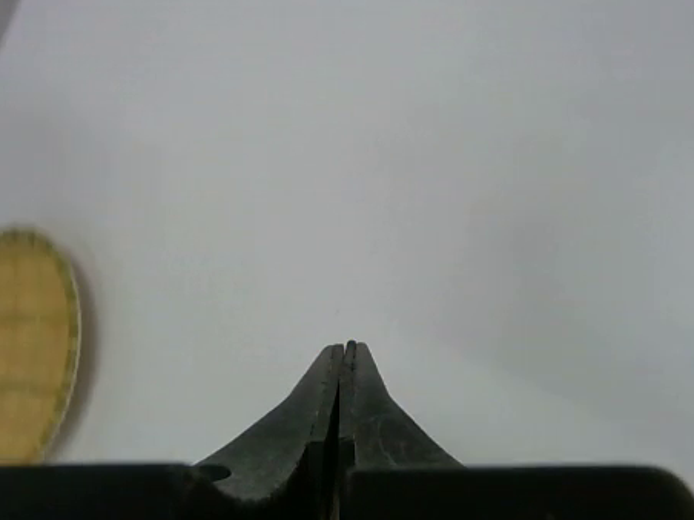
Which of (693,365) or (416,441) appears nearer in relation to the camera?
(416,441)

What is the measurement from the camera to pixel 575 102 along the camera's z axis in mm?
254

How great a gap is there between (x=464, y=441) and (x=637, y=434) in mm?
67

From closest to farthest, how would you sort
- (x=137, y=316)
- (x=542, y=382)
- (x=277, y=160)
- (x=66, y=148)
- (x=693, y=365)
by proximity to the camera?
(x=693, y=365), (x=542, y=382), (x=277, y=160), (x=137, y=316), (x=66, y=148)

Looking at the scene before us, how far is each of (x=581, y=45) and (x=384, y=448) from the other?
23.3 centimetres

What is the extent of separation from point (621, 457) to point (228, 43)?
309 millimetres

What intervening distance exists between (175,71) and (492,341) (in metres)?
0.269

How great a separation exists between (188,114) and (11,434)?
0.229 meters

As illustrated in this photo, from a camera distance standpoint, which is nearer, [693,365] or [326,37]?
[693,365]

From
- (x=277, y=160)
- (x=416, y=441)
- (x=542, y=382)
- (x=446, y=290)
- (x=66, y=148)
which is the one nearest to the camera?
(x=416, y=441)

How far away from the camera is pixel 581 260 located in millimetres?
239

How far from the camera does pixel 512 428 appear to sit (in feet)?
0.781

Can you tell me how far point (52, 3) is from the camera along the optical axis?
19.18 inches

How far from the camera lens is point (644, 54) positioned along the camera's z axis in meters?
0.244

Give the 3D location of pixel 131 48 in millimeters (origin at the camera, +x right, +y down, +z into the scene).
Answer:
(-147, -144, 422)

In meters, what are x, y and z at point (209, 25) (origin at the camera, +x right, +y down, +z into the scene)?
(-0.085, -0.146, 0.385)

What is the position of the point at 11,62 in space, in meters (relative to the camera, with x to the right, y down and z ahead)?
(-0.271, -0.160, 0.502)

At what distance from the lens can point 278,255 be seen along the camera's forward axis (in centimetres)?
31.7

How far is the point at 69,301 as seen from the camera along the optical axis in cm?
37.4

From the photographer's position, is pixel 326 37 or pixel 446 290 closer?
pixel 446 290

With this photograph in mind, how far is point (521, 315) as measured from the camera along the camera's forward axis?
0.246m

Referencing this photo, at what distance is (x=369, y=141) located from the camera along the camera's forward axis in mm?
302

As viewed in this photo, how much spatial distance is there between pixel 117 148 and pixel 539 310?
0.974ft
